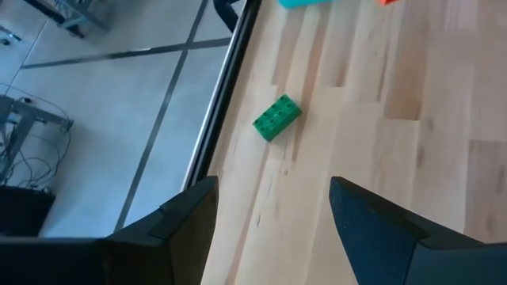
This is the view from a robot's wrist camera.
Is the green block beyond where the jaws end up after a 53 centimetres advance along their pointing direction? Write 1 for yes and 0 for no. 0
